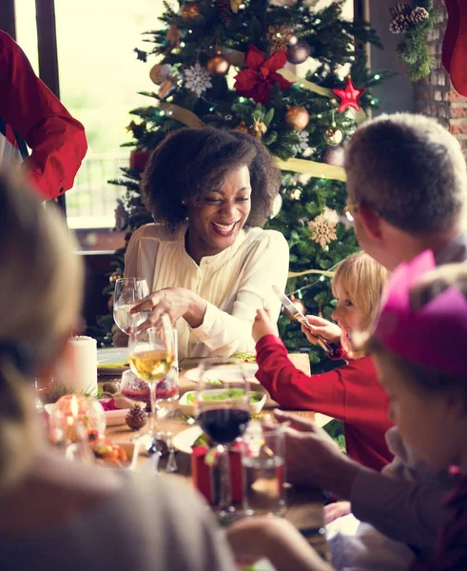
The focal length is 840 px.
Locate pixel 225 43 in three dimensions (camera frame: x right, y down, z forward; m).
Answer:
(-0.04, -1.15, 3.98)

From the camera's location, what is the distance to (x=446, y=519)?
116 centimetres

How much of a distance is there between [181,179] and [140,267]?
36 centimetres

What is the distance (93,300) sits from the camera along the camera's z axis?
511cm

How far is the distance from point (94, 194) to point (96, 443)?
460cm

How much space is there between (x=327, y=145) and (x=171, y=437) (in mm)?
2646

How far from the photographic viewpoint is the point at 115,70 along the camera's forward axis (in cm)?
538

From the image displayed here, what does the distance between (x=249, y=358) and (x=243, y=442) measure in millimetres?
1044

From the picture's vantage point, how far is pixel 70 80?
17.2ft

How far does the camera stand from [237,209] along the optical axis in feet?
9.57

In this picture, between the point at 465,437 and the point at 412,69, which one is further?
the point at 412,69

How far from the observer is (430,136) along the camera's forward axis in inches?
65.1

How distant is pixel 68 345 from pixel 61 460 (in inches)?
46.9

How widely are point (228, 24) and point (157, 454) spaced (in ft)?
9.24

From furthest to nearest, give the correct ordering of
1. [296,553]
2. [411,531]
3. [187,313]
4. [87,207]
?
[87,207], [187,313], [411,531], [296,553]

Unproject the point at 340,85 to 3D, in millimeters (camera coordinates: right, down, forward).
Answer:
(518, -964, 4039)

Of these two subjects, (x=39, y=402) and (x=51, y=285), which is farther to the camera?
(x=39, y=402)

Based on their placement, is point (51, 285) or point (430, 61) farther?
point (430, 61)

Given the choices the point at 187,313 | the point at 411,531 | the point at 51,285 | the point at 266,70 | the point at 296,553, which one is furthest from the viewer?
the point at 266,70

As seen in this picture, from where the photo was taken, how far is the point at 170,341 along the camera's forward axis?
1714 mm

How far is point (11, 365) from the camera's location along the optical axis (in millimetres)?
778

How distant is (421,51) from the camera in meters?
4.26

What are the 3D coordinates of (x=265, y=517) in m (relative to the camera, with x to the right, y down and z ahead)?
(0.05, 0.36, 1.29)
